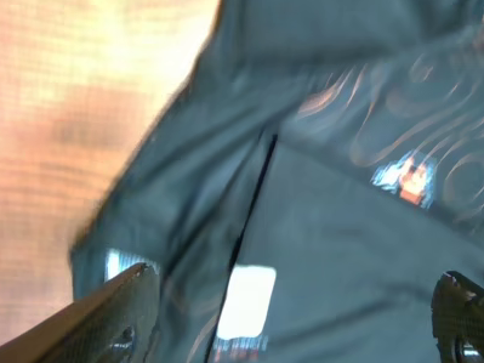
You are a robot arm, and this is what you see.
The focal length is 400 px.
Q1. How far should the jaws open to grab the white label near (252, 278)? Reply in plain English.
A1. It's about 3 centimeters across.

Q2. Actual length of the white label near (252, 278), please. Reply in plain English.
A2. I'd put the white label near (252, 278) at 4 centimeters.

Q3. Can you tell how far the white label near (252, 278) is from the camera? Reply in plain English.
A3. 25 centimeters from the camera.

